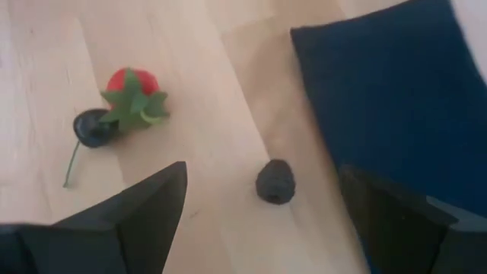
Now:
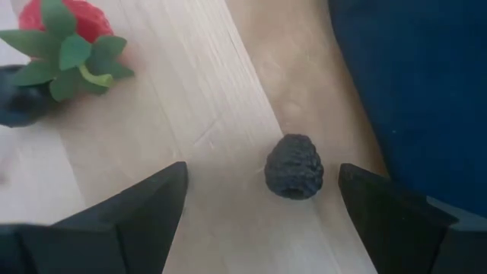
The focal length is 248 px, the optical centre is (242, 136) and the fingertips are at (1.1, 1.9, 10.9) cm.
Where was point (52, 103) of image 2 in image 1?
[116, 133]
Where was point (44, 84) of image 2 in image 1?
[116, 121]
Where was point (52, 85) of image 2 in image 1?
[120, 122]
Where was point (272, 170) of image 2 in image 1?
[261, 182]
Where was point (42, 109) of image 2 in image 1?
[109, 136]
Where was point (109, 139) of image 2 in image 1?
[150, 159]
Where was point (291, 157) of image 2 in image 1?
[274, 173]
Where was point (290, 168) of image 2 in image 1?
[272, 181]
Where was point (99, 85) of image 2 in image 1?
[147, 122]
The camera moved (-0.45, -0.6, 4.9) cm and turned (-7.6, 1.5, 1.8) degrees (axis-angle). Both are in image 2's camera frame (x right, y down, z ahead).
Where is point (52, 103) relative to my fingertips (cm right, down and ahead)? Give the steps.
Same point in image 1: (116, 133)
Lens distortion: small
With the camera's turn undone = (116, 133) rotated by (7.6, -1.5, -1.8) degrees = (106, 104)
Parallax in x = 106 - 52 = 54 px
Pixels from centre = 106 - 242 = -136 px
Depth = (focal length × move right - pixels from centre × move ahead) / parallax = (248 × (-0.45) - (-136) × 4.9) / 54 = (-111.6 - (-666.4)) / 54 = 554.8 / 54 = 10.3 cm
Right of the camera = (x - centre x) × depth / focal length = (52 - 242) × 10.3 / 248 = -7.9 cm
Down from the camera = (y - centre y) × depth / focal length = (103 - 136) × 10.3 / 248 = -1.4 cm
From the fingertips = (right, down, depth) - fingertips = (-7.9, -1.4, 10.3) - (1.1, 1.9, 10.9) = (-9.0, -3.3, -0.6) cm
Between the fingers? no
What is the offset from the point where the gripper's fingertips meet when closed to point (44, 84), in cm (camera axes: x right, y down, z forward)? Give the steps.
Same point in image 1: (116, 121)
Lens distortion: small
With the camera's turn undone = (116, 121) rotated by (7.6, -1.5, -1.8) degrees = (105, 91)
Parallax in x = 105 - 44 = 61 px
Pixels from centre = 105 - 242 = -137 px
Depth = (focal length × move right - pixels from centre × move ahead) / parallax = (248 × (-0.45) - (-137) × 4.9) / 61 = (-111.6 - (-671.3)) / 61 = 559.7 / 61 = 9.2 cm
Right of the camera = (x - centre x) × depth / focal length = (44 - 242) × 9.2 / 248 = -7.3 cm
Down from the camera = (y - centre y) × depth / focal length = (84 - 136) × 9.2 / 248 = -1.9 cm
From the fingertips = (right, down, depth) - fingertips = (-7.3, -1.9, 9.2) - (1.1, 1.9, 10.9) = (-8.4, -3.8, -1.7) cm
Between the fingers? no
